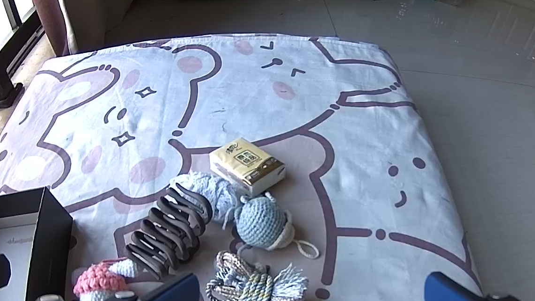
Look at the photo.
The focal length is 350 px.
width of the blue crochet ball in m? Tell me briefly. About 0.047 metres, judging by the image.
Let me know the depth of the blue crochet ball. Answer in m. Tell me briefly. Maybe 0.323 metres.
